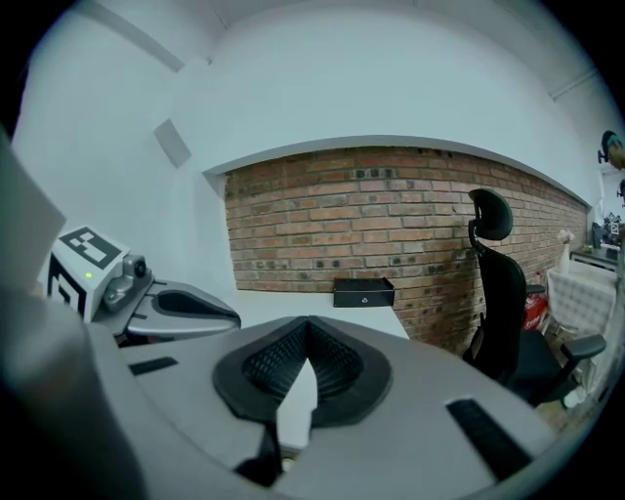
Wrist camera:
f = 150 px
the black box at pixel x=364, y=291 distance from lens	0.541 metres
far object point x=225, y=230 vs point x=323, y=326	Point x=225, y=230
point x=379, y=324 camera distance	0.434 metres
